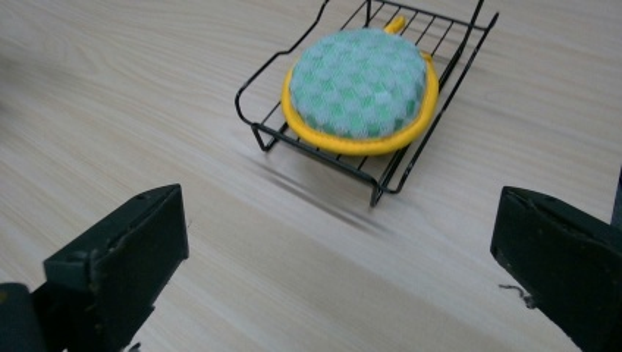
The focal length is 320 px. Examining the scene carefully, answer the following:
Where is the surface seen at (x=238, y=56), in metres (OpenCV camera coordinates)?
(-0.081, -0.134, 0.356)

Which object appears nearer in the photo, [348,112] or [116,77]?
[348,112]

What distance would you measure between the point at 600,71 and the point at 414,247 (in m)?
0.252

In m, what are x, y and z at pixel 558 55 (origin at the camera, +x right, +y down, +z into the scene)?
(0.243, -0.118, 0.310)

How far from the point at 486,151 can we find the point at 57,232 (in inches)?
14.57

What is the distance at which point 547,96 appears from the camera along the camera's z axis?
0.287 metres

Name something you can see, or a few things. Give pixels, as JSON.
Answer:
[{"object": "wire rack", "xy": [382, 156]}]

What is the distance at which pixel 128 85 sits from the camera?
0.352 metres

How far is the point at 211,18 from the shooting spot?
396mm

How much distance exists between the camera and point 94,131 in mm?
324

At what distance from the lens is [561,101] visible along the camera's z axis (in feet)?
0.927

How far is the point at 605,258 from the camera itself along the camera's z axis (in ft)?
0.193

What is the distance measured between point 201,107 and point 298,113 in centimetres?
13.5

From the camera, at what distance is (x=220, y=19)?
1.288 ft

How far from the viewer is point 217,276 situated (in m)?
0.239

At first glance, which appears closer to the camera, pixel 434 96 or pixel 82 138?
pixel 434 96

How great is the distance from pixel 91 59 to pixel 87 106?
0.260 ft

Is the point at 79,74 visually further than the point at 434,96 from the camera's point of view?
Yes
